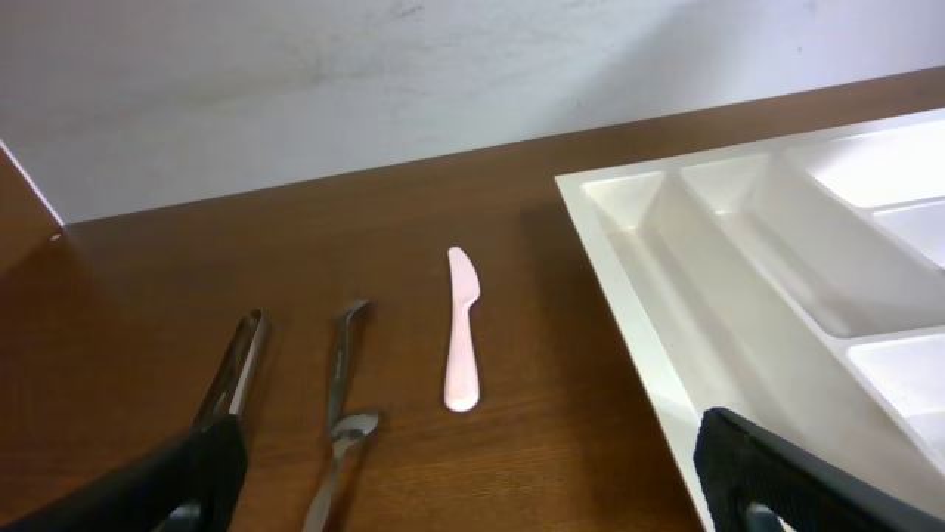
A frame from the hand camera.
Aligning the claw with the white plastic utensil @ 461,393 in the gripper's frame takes 1 cm to the left and 13 cm down.
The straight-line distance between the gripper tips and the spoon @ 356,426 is 22 cm.
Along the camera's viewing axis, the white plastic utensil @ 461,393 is 30 cm out.
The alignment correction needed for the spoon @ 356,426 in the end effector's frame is 7 cm to the left and 14 cm down.
